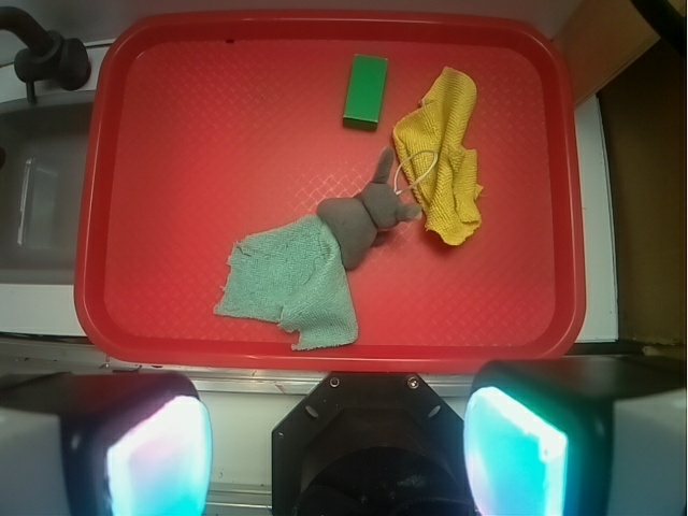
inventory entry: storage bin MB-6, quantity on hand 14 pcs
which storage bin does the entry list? MB-6
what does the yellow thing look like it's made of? woven fabric
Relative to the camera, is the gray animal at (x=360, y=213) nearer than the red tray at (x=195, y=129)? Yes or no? Yes
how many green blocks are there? one
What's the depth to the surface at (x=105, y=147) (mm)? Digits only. 298
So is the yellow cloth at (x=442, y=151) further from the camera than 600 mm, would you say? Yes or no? No
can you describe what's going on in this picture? a red tray seen from above holds a small grey plush animal, a green block, a yellow cloth and a teal cloth. part of a sink and tap shows on the left. at the bottom there are dark gripper parts with brightly glowing pads.
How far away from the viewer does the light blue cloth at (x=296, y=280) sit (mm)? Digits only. 284
